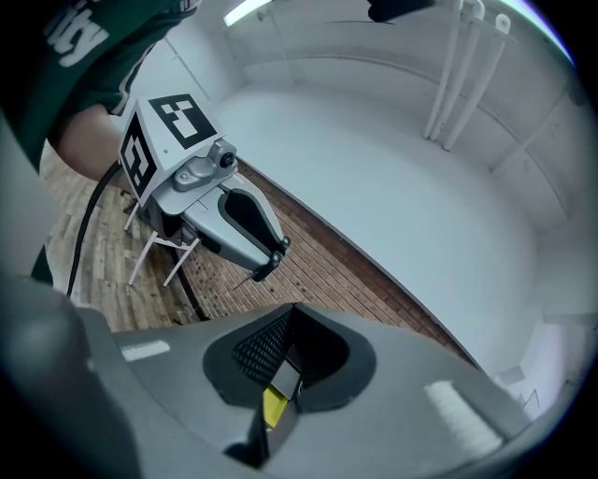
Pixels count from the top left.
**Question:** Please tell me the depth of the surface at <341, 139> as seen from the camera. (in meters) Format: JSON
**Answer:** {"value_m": 1.121}

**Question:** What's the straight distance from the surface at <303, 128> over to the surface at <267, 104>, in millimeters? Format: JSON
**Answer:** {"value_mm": 1069}

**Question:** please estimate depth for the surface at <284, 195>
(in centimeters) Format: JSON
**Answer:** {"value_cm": 126.1}

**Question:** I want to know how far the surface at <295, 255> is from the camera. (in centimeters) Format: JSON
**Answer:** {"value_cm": 108.2}

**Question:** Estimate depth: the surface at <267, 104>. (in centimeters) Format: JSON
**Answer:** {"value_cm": 166.6}

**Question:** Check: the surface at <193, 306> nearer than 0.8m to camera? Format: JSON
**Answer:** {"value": false}

